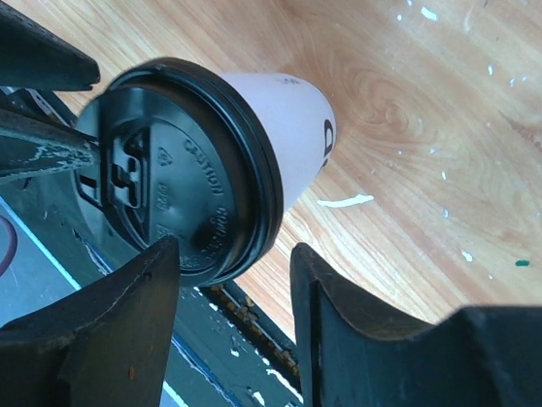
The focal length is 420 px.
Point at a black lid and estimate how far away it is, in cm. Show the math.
Location: (189, 173)
Opposite edges: (106, 91), (265, 251)
Apparent span = sqrt((265 - 106)**2 + (251 - 91)**2) = 226 px
Physical span ~ 7.7 cm
Depth = focal length * physical span / apparent span = 420 * 7.7 / 226 = 14.3 cm
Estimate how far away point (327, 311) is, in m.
0.082
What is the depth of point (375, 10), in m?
0.206
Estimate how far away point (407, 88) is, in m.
0.210
